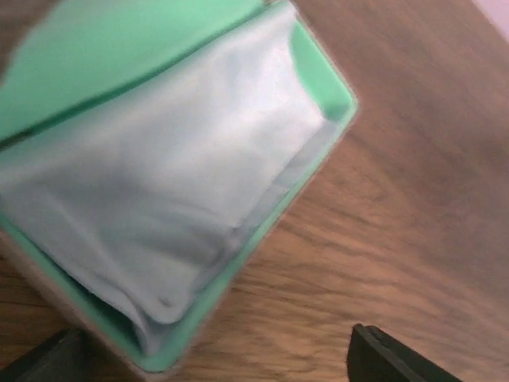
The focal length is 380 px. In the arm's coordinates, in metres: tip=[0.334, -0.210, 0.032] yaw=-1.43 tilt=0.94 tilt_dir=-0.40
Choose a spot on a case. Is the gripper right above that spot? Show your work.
Case: pixel (112, 339)
Going straight down, the gripper lands at: (196, 348)
Offset right in the picture ~ -0.024 m
Offset up in the picture ~ 0.002 m
Picture right, in the arm's axes = (cos(yaw), sin(yaw)) = (cos(-1.43), sin(-1.43)) = (0.140, -0.990)
Picture up, in the arm's axes = (-sin(yaw), cos(yaw)) = (0.990, 0.140)
Move = offset right * picture right + offset up * picture up = -0.024 * (0.140, -0.990) + 0.002 * (0.990, 0.140) = (-0.001, 0.024) m
Goal = tip + move = (0.334, -0.210) + (-0.001, 0.024) = (0.333, -0.186) m
Length of the move = sqrt((-0.001)**2 + 0.024**2) = 0.024 m
Lined up (within 0.02 m)? 0.024 >= 0.02, so no
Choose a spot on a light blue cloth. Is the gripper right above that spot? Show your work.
Light blue cloth: pixel (154, 180)
Going straight down, the gripper lands at: (196, 348)
Offset right in the picture ~ -0.013 m
Offset up in the picture ~ 0.047 m
Picture right, in the arm's axes = (cos(yaw), sin(yaw)) = (cos(-1.43), sin(-1.43)) = (0.140, -0.990)
Picture up, in the arm's axes = (-sin(yaw), cos(yaw)) = (0.990, 0.140)
Move = offset right * picture right + offset up * picture up = -0.013 * (0.140, -0.990) + 0.047 * (0.990, 0.140) = (0.045, 0.019) m
Goal = tip + move = (0.334, -0.210) + (0.045, 0.019) = (0.379, -0.191) m
Length of the move = sqrt(0.045**2 + 0.019**2) = 0.049 m
Lined up (within 0.02 m)? 0.049 >= 0.02, so no
